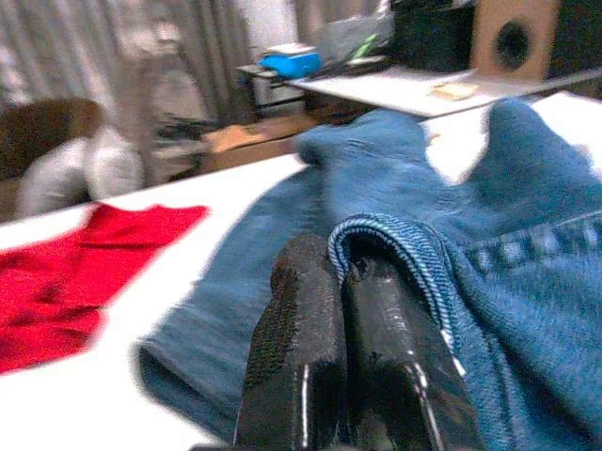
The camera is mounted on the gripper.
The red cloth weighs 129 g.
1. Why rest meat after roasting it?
To keep it juicy
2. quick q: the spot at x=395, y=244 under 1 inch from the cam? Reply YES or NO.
NO
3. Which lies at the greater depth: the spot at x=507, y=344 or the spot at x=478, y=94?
spot at x=478, y=94
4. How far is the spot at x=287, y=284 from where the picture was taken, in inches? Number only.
2.8
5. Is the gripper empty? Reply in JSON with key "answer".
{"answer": "no"}
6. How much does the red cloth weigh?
The red cloth weighs 129 g.
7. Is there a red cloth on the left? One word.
Yes
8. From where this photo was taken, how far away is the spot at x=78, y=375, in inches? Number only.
11.3
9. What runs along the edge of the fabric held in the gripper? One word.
Stitching
